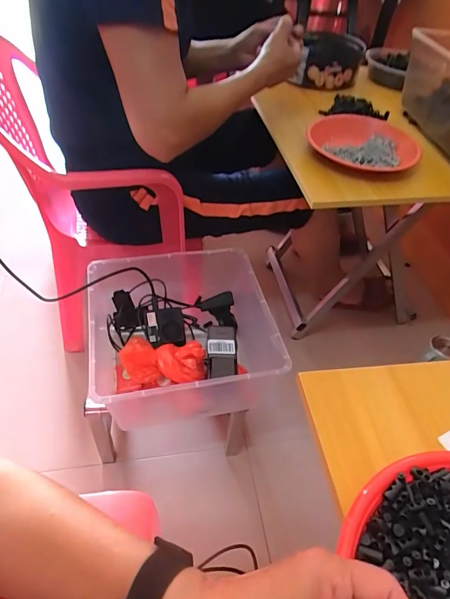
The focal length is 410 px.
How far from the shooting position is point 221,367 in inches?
29.97

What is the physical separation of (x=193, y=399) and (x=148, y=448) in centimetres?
27.0

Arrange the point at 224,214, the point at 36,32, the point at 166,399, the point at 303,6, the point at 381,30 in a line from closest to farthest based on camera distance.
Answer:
the point at 36,32
the point at 166,399
the point at 224,214
the point at 381,30
the point at 303,6

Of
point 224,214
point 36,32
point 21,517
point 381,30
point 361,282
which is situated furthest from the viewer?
point 381,30

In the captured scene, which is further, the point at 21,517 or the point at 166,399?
the point at 166,399

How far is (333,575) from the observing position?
23.9 cm

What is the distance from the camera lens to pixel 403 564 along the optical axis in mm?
303

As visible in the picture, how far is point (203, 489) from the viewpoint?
2.883 ft

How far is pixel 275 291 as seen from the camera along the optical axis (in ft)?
4.585

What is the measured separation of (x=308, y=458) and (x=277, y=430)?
9.0 cm

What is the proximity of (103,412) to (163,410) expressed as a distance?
11.9cm

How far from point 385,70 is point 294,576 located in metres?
1.153

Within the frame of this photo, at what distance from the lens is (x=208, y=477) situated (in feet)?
2.909

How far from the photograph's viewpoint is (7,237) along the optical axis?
3.610ft

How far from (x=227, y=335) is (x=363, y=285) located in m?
0.628

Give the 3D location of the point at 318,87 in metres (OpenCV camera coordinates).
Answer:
(0.222, -0.500, 0.972)

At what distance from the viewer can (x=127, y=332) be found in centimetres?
83.2

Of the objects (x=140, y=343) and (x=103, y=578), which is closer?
(x=103, y=578)

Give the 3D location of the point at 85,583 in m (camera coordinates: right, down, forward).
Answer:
(-0.089, 0.182, 0.260)

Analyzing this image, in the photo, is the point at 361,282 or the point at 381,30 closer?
the point at 361,282

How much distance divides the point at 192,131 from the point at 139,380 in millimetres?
434

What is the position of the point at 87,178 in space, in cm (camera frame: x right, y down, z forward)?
(-22.6, -19.9, 67.5)

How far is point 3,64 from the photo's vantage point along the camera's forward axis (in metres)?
0.785
